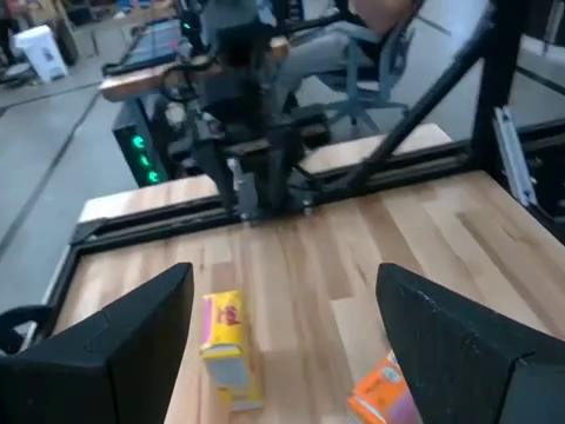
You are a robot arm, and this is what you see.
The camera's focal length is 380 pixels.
How far does the hand need to go straight ahead to be even with the yellow box at pixel (226, 345) in cm? Format: JSON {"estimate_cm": 18.9}
With respect to the gripper, is the yellow box at pixel (226, 345) located on the left or on the right? Format: JSON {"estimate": "left"}
